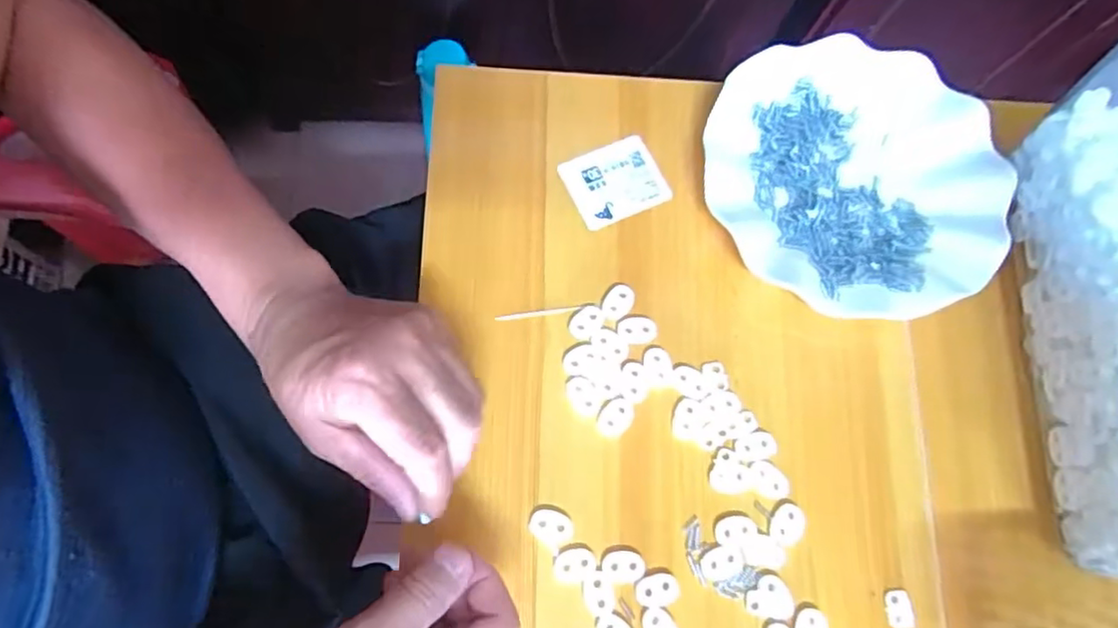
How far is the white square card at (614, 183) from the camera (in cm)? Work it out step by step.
Opposite edges: (570, 199), (657, 164)
Actual size ≈ 6.0 cm
Apparent size = √((657 − 570)² + (199 − 164)²) = 94 px
Focal length ≈ 630 px
Distance = focal length × actual size ÷ apparent size = 630 × 6.0 ÷ 94 = 40.2 cm
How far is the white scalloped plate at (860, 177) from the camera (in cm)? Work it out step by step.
Opposite edges: (703, 177), (1016, 177)
Actual size ≈ 19.6 cm
Apparent size = 1016 − 703 = 313 px
Distance = focal length × actual size ÷ apparent size = 630 × 19.6 ÷ 313 = 39.5 cm
